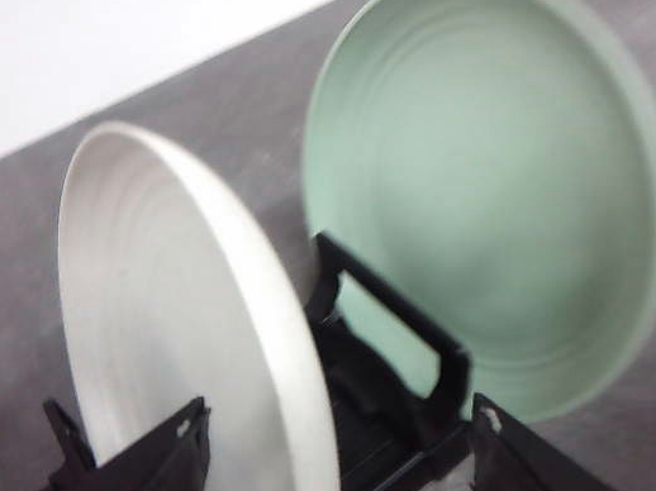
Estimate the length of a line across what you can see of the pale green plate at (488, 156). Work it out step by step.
True span ≈ 19.1 cm
Edge pixels: (349, 24), (655, 318)
Span in pixels = √((655 - 349)² + (318 - 24)²) = 424 px
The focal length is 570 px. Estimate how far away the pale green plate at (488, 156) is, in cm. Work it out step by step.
Depth = focal length · true span / span in pixels = 570 · 19.1 / 424 = 25.7 cm
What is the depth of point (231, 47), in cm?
63.5
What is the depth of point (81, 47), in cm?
54.1
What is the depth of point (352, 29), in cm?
28.4
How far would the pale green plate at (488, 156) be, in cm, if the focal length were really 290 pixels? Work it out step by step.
Depth = focal length · true span / span in pixels = 290 · 19.1 / 424 = 13.1 cm
